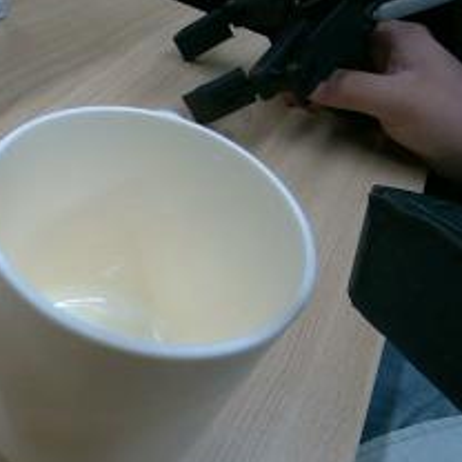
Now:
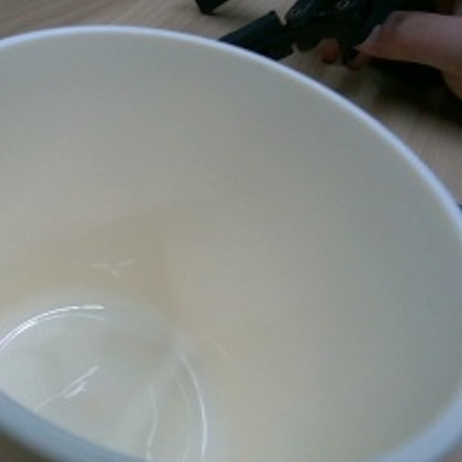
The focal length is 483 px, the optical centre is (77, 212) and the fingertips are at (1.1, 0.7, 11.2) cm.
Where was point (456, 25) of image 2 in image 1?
[385, 82]
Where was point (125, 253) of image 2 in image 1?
[115, 261]
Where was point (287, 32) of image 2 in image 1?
[250, 85]
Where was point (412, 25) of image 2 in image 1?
[350, 81]
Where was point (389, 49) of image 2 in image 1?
[335, 100]
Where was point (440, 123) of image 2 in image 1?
[380, 159]
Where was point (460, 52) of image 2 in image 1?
[390, 104]
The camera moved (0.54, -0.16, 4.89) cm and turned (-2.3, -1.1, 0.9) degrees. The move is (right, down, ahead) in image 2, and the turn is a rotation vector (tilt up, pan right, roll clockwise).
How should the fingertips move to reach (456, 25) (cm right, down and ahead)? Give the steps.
Match in image 1: (385, 82)
Lens distortion: small
Without the rotation = (385, 82) rotated by (2.3, 1.1, -0.9) degrees = (400, 54)
Parallax in x = 400 − 456 = -56 px
Pixels from centre = 400 − 77 = 323 px
Depth = (focal length × move right − pixels from centre × move ahead) ÷ parallax = (483 × 0.54 − 323 × 4.89) ÷ (-56) = (260.82 − 1579.47) ÷ (-56) = -1318.65 ÷ (-56) = 23.5 cm
Right of the camera ≈ 18.6 cm
Down from the camera ≈ -9.3 cm
Offset = (right, down, depth) − fingertips = (18.6, -9.3, 23.5) − (1.1, 0.7, 11.2) = (17.5, -10.0, 12.3) cm
If I closed now, would that point be between the fingertips? no
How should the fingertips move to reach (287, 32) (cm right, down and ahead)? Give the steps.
Match in image 1: (250, 85)
Lens distortion: small
Without the rotation = (250, 85) rotated by (2.3, 1.1, -0.9) degrees = (260, 60)
Parallax in y = 60 − 32 = 28 px
Pixels from centre = 60 − 212 = -152 px
Depth = (focal length × move down − pixels from centre × move ahead) ÷ parallax = (483 × (-0.16) − (-152) × 4.89) ÷ 28 = (-77.28 − (-743.28)) ÷ 28 = 666 ÷ 28 = 23.8 cm
Right of the camera = (x − centre x) × depth ÷ focal length = (287 − 77) × 23.8 ÷ 483 = 10.3 cm
Down from the camera = (y − centre y) × depth ÷ focal length = (32 − 212) × 23.8 ÷ 483 = -8.9 cm
Offset = (right, down, depth) − fingertips = (10.3, -8.9, 23.8) − (1.1, 0.7, 11.2) = (9.2, -9.6, 12.6) cm
If I closed now, would that point be between the fingertips? no
